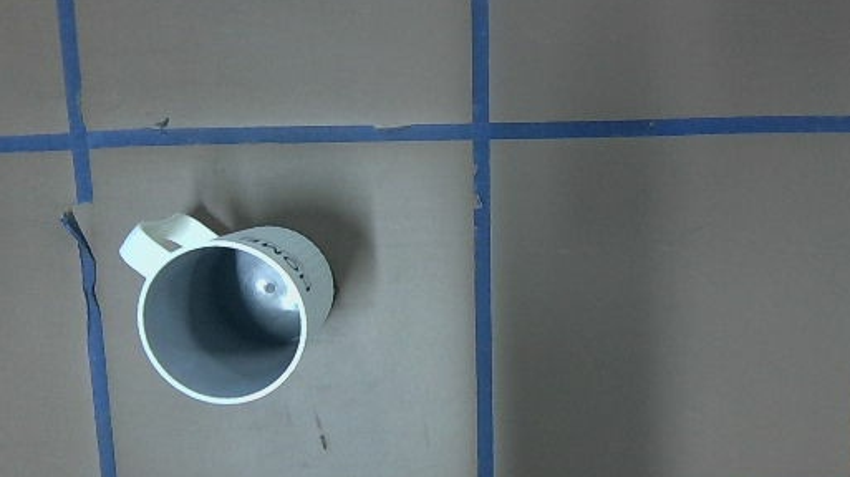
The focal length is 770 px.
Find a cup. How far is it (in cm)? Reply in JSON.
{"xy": [229, 308], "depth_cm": 47.0}
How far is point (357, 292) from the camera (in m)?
0.474
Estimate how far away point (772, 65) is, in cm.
45.2
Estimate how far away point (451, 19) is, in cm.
44.8
